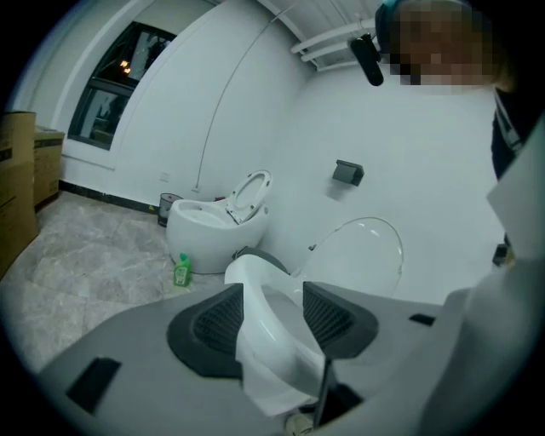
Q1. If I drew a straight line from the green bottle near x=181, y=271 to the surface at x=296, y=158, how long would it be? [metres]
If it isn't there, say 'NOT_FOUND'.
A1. 1.28 m

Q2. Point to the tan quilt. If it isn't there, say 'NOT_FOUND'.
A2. NOT_FOUND

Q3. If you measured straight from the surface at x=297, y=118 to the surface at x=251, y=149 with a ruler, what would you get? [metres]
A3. 0.66 m

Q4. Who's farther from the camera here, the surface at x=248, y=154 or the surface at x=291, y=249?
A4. the surface at x=248, y=154

